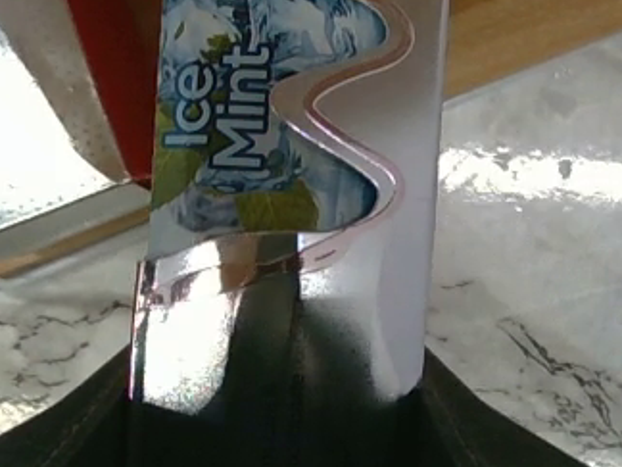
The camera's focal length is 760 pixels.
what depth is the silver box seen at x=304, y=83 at Approximately 11 cm.
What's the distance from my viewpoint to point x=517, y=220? Approximately 20 cm.
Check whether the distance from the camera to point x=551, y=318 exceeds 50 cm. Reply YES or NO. NO.
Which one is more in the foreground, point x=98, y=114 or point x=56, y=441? Point x=56, y=441.
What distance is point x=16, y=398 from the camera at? Approximately 22 cm.
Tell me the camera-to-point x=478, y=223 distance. Approximately 20 cm.
